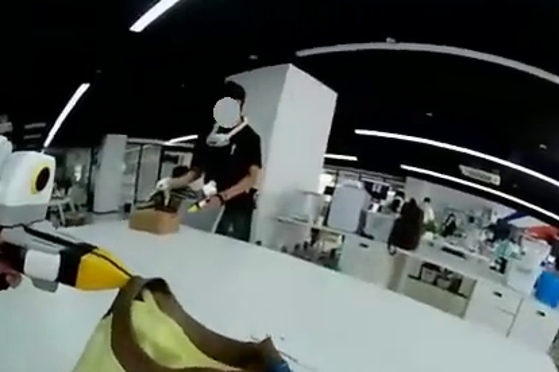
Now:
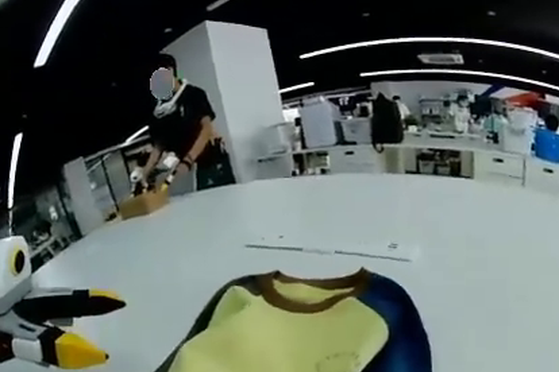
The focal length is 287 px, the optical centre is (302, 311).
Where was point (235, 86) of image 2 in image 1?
[287, 139]
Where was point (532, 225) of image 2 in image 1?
out of view
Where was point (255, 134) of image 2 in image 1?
[286, 192]
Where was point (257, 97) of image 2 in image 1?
[302, 155]
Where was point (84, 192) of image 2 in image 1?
[113, 168]
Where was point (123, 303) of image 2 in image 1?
moved
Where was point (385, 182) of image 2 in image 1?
[386, 302]
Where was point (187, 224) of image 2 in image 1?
[197, 272]
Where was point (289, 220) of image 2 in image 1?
[291, 316]
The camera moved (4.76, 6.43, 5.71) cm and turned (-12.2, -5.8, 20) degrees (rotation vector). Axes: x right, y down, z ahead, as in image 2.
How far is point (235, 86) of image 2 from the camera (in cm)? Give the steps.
Match in image 1: (287, 139)
Lens distortion: too large to triangulate
Estimated depth ≈ 220.9 cm
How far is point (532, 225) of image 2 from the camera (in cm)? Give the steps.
Match in image 1: out of view, so can't triangulate
Estimated depth ≈ 39.4 cm
